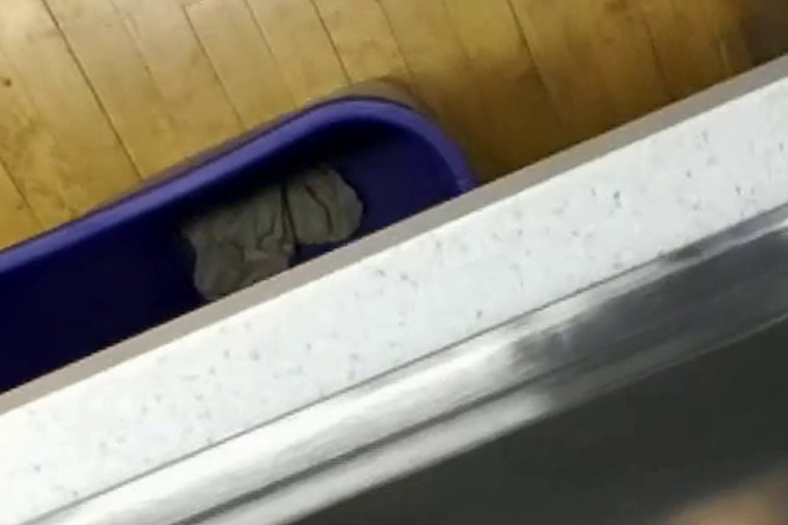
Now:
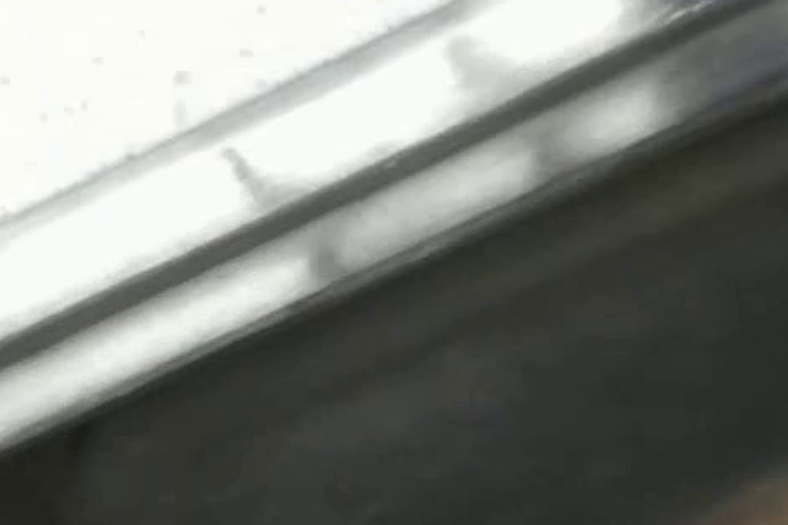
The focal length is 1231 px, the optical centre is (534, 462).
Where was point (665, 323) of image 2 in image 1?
[608, 434]
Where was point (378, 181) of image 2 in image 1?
[461, 409]
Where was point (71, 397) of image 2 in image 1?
[274, 518]
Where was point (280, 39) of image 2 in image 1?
[411, 337]
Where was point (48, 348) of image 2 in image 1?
[265, 493]
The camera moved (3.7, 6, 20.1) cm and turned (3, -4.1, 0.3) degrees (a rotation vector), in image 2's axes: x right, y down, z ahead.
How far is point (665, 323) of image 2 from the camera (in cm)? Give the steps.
In image 1: (608, 434)
Lens distortion: small
Without the rotation = (608, 434) rotated by (-3, 4.1, -0.3) degrees = (697, 498)
Shift in y = 498 − 323 = 175 px
Pixels from centre = 498 − 462 = 36 px
Depth = (focal length × move down − pixels from centre × move ahead) / shift = (1231 × 6 − 36 × 20.1) / 175 = (7386 − 723.6) / 175 = 6662.4 / 175 = 38.1 cm
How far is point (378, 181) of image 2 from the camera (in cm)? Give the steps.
In image 1: (461, 409)
Lens distortion: small
Without the rotation = (461, 409) rotated by (-3, 4.1, -0.3) degrees = (549, 474)
Shift in y = 474 − 181 = 293 px
Pixels from centre = 474 − 462 = 12 px
Depth = (focal length × move down − pixels from centre × move ahead) / shift = (1231 × 6 − 12 × 20.1) / 293 = (7386 − 241.2) / 293 = 7144.8 / 293 = 24.4 cm
